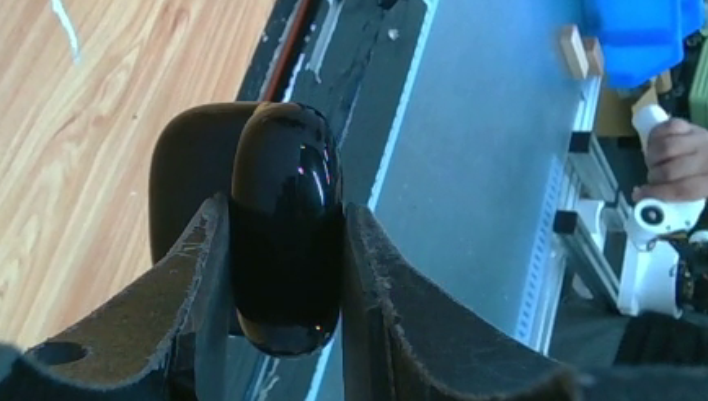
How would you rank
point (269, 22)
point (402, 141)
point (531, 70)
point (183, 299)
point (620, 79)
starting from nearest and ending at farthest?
point (183, 299)
point (269, 22)
point (402, 141)
point (531, 70)
point (620, 79)

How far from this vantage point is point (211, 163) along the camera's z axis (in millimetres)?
151

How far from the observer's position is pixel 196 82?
368 mm

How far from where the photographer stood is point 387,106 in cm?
52.8

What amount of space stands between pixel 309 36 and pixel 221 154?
0.311 meters

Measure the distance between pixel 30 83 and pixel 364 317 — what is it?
241 mm

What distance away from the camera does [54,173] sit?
30.2 centimetres

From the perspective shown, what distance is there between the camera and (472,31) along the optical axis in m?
0.646

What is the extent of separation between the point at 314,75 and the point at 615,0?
0.581m

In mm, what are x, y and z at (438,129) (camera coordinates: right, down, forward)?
(69, -61, 601)

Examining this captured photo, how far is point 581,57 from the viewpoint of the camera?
0.872 m

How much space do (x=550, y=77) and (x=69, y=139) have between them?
0.645 metres

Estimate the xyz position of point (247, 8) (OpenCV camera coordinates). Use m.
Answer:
(-0.062, -0.110, 0.395)

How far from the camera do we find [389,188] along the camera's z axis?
1.776ft

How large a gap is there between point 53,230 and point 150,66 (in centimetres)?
9.4

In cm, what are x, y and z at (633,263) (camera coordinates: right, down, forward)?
(40.5, 8.8, 107.7)

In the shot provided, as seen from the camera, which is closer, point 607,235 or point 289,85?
point 289,85

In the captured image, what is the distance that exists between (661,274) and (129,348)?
1146mm

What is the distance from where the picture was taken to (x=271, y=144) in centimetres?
13.4

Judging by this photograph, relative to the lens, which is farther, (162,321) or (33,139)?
(33,139)

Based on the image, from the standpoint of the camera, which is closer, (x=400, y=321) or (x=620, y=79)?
(x=400, y=321)

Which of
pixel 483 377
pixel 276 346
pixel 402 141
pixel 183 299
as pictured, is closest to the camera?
pixel 483 377

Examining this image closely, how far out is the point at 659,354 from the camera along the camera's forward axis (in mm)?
1055
